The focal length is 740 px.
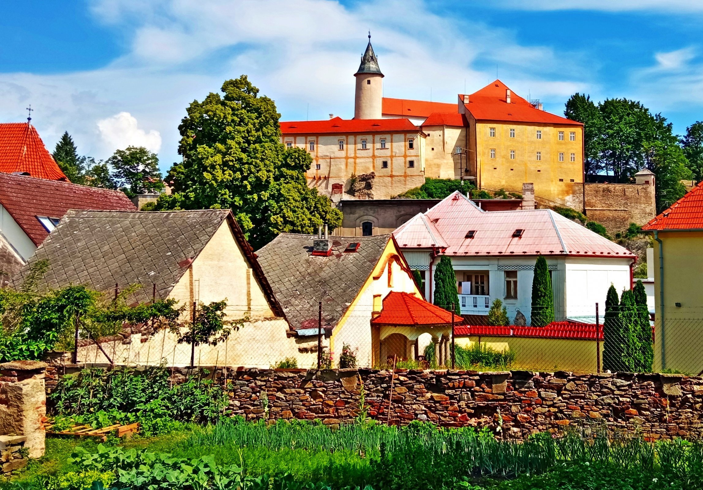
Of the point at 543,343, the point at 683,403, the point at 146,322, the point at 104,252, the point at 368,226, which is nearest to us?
the point at 683,403

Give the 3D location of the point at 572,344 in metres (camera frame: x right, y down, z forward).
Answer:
(6.15, 2.77, 20.72)

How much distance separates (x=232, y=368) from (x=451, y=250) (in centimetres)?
2547

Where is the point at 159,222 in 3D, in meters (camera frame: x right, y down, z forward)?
(-4.23, -0.50, 16.41)

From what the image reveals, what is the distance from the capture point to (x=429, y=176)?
3086 inches

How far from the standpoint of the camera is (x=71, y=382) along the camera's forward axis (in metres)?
11.7

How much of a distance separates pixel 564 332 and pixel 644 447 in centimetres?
1228

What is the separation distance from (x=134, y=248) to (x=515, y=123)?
226ft

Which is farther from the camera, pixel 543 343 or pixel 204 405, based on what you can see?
pixel 543 343

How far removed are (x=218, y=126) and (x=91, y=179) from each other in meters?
38.9

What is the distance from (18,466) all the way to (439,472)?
5.25 metres

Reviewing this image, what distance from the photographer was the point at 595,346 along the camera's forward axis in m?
20.0

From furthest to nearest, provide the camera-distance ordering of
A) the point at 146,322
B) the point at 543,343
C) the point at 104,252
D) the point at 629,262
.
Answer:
the point at 629,262 > the point at 543,343 > the point at 104,252 > the point at 146,322

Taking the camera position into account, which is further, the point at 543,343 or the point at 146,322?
the point at 543,343

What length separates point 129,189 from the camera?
211 ft

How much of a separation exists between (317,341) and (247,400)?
6253mm

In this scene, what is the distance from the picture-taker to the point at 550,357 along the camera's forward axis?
2133 centimetres

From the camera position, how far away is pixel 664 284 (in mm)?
17234

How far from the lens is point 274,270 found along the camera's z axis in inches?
835

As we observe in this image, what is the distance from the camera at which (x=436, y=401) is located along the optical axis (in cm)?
1164

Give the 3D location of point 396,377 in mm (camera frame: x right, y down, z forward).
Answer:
(700, 2085, 11695)

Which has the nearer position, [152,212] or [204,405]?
[204,405]

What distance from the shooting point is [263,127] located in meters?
37.2
